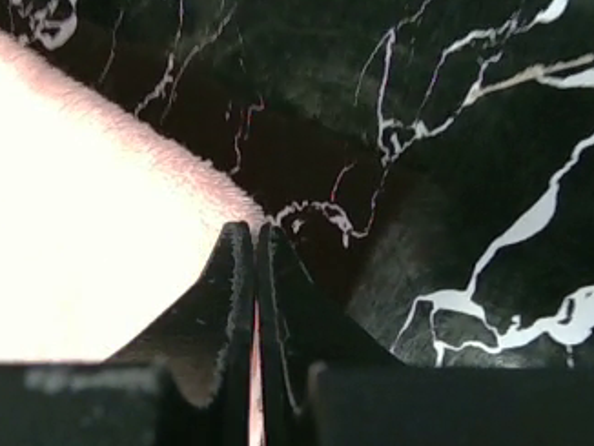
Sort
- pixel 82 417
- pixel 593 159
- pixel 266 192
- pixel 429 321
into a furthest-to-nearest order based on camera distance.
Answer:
pixel 266 192 > pixel 429 321 > pixel 593 159 > pixel 82 417

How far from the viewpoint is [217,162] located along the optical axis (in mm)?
249

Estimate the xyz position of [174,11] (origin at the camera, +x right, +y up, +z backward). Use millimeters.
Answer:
(-45, 77, -253)

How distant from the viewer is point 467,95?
21.1cm

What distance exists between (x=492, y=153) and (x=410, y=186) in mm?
26

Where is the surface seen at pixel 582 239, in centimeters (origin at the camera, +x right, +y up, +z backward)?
(7.8, -0.4, -20.1)

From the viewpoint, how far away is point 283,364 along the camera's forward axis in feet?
0.270

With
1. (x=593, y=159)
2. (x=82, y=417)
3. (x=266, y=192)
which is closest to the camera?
(x=82, y=417)

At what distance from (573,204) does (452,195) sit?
33 millimetres

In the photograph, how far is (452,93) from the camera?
212mm

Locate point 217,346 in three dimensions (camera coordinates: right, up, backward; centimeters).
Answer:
(-0.9, -1.4, -8.5)

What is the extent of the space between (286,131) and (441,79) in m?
0.054

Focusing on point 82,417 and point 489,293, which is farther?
point 489,293

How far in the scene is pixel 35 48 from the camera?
11.11 inches

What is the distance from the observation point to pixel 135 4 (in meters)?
0.260

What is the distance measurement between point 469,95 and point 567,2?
37mm

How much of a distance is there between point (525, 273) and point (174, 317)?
138mm

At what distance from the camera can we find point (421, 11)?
215 mm

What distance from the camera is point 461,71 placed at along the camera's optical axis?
211 millimetres

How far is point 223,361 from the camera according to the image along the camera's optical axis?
0.264 ft

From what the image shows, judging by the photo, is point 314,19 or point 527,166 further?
point 314,19

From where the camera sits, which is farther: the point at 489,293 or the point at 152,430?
the point at 489,293
